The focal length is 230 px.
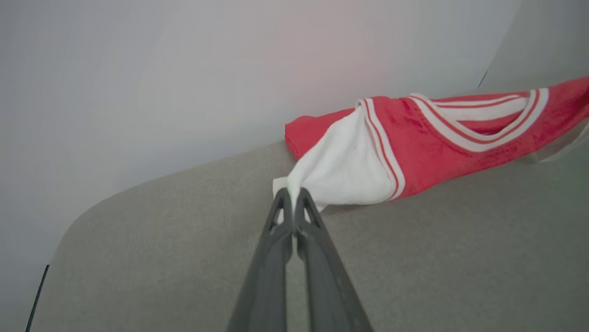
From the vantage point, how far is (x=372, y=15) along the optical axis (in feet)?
1.32

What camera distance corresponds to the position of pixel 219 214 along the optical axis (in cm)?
28.8

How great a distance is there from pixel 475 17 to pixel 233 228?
638 mm

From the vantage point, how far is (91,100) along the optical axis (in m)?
0.36

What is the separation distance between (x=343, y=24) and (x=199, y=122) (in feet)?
1.08

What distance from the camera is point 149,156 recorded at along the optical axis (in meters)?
0.47

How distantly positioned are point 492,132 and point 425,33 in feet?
1.11

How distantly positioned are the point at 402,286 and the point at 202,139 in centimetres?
43.3

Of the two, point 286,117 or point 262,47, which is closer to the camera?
point 262,47

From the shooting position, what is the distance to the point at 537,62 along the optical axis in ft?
2.11

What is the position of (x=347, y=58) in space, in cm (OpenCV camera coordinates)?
(10.9, -20.4, 44.8)

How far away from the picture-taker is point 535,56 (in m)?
0.63

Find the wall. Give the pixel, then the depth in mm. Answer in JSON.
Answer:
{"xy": [184, 69], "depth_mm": 375}

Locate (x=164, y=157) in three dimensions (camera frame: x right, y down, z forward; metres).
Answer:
(-0.277, -0.007, 0.483)

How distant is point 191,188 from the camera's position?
324 millimetres

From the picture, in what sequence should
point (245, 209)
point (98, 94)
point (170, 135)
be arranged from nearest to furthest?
point (245, 209)
point (98, 94)
point (170, 135)

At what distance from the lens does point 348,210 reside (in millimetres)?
272

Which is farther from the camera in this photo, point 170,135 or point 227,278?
point 170,135
